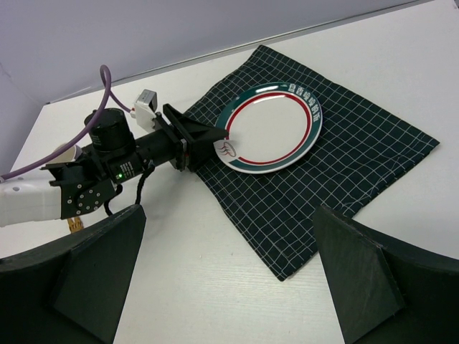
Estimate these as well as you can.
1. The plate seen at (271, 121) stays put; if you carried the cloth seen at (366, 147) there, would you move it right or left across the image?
left
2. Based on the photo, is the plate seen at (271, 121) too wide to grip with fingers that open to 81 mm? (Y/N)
Y
